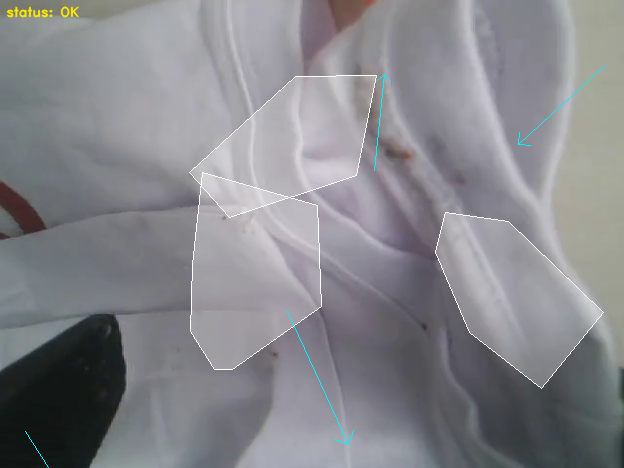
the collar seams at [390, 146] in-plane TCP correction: Right by 1.6 centimeters, then up by 5.0 centimeters
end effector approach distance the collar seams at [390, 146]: 0.5 centimeters
